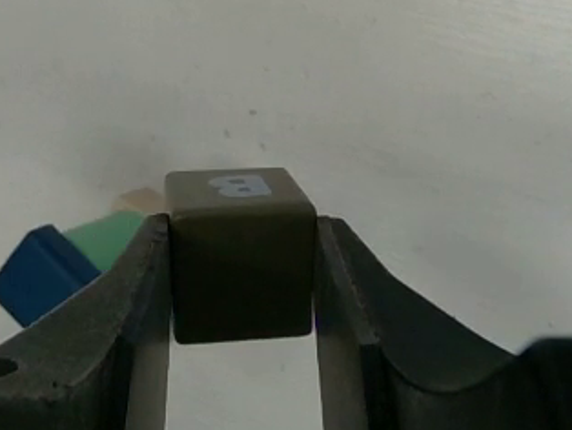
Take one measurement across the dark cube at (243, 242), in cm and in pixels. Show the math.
Actual size ≈ 3.8 cm
Endpoints: (238, 169), (250, 340)
Apparent size = √((250 − 238)² + (340 − 169)²) = 171 px
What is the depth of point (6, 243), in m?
0.360
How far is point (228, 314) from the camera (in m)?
0.143
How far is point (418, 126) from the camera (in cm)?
30.5
